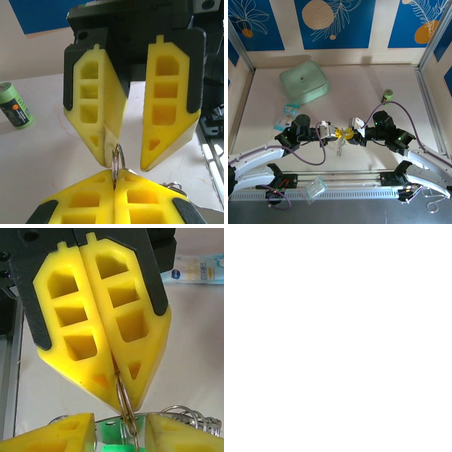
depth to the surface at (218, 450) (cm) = 6.7
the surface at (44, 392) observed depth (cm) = 32.4
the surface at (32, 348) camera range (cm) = 36.8
